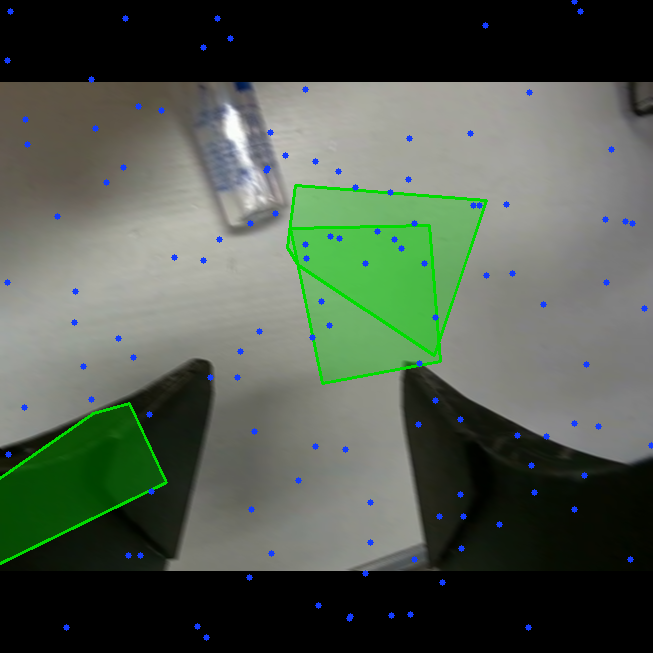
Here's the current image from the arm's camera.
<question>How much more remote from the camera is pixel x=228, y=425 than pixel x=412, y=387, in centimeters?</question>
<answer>12.2 centimeters</answer>
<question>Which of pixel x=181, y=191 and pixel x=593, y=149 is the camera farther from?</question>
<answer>Pixel x=593, y=149</answer>
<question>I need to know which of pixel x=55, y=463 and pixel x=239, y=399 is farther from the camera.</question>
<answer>Pixel x=239, y=399</answer>
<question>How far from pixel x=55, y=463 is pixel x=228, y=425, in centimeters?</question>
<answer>19.1 centimeters</answer>
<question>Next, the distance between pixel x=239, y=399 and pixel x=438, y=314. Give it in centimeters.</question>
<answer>12.8 centimeters</answer>
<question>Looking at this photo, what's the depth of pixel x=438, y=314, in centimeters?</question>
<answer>28.0 centimeters</answer>
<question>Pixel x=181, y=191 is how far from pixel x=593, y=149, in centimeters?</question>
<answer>25.7 centimeters</answer>
